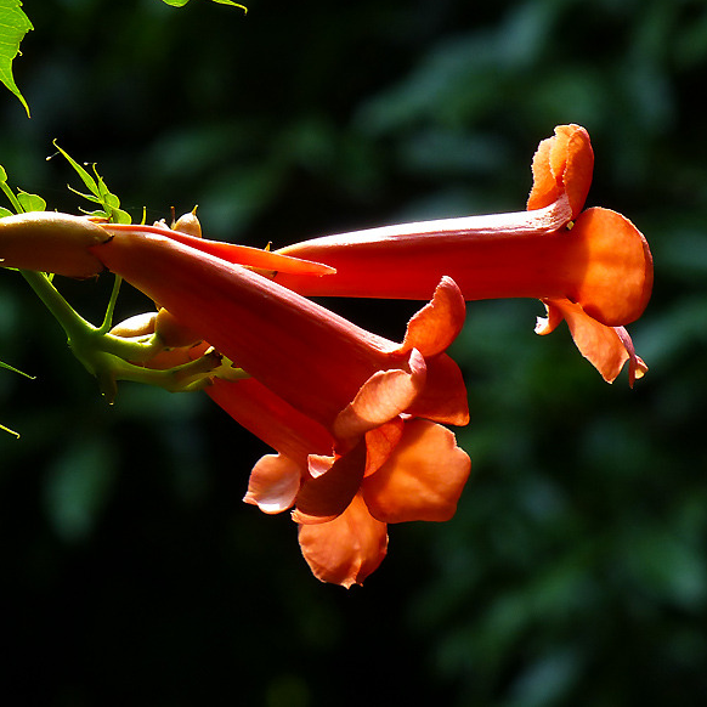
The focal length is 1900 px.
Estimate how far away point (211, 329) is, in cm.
28.6
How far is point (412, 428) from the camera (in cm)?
27.8
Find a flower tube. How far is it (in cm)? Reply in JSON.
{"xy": [510, 256], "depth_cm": 30.6}
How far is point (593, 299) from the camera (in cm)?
30.4
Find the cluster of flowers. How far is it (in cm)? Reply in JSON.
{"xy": [350, 371], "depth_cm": 28.8}
